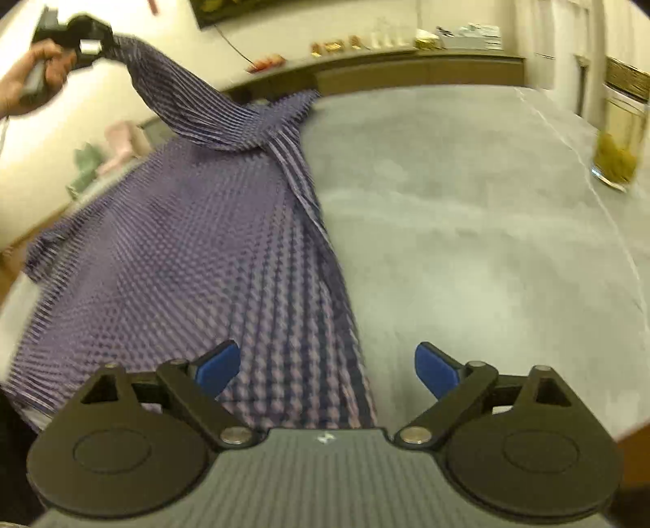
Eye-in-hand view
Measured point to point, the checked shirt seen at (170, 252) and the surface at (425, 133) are 34.9 cm apart.
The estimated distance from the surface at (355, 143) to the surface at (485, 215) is 21.1 cm.
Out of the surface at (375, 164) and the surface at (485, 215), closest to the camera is the surface at (485, 215).
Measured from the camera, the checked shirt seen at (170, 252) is 28.3 cm away.
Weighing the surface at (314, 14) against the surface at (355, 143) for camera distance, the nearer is the surface at (355, 143).
